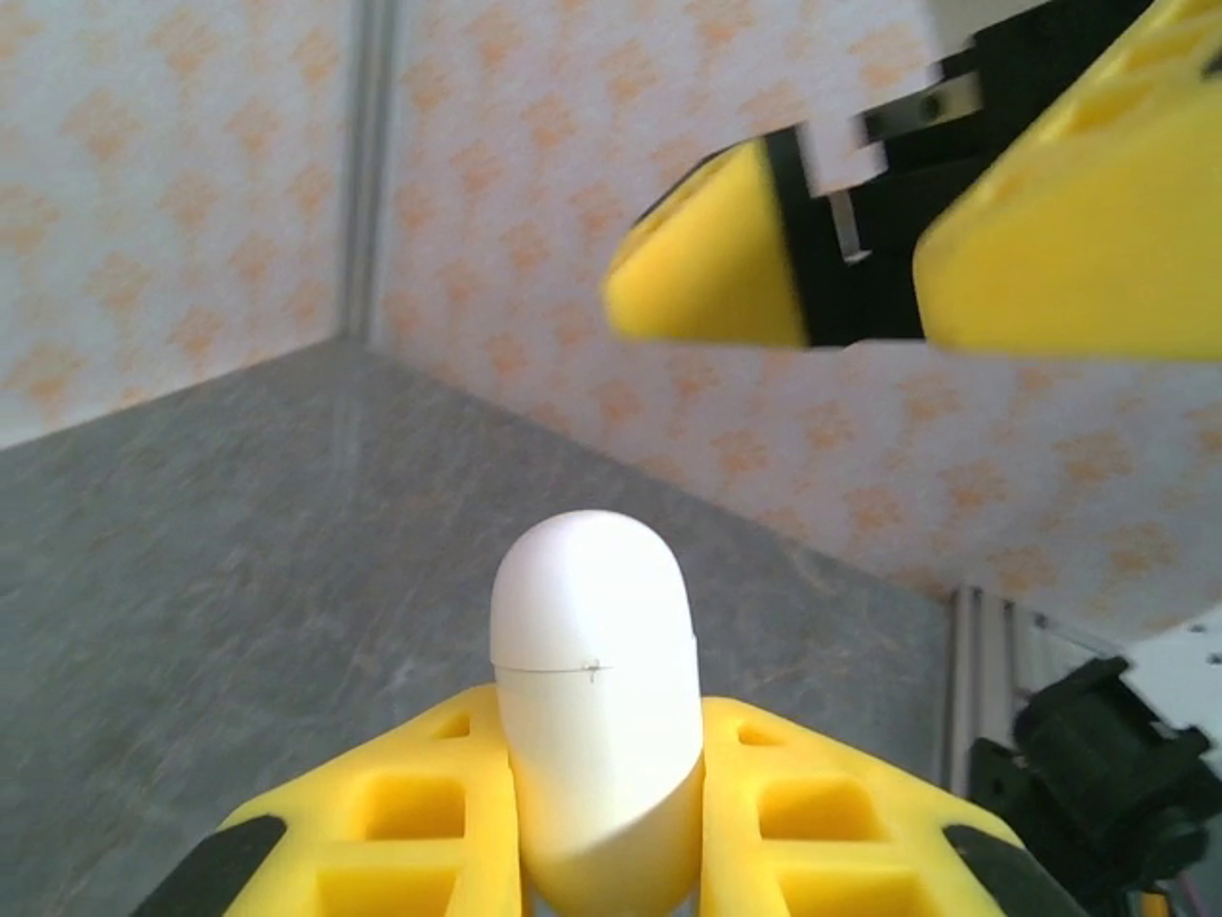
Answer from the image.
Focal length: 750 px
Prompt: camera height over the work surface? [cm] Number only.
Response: 37.5

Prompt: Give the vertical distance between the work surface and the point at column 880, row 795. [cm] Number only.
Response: 32.3

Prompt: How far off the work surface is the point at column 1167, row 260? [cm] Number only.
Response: 36.7

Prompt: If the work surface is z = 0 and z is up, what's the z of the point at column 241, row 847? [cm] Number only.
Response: 31.4

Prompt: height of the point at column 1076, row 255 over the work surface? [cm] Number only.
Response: 36.5

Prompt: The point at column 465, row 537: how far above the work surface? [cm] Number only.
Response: 0.0

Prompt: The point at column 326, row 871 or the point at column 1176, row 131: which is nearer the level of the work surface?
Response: point at column 326, row 871

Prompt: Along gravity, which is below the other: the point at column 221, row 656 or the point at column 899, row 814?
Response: point at column 221, row 656

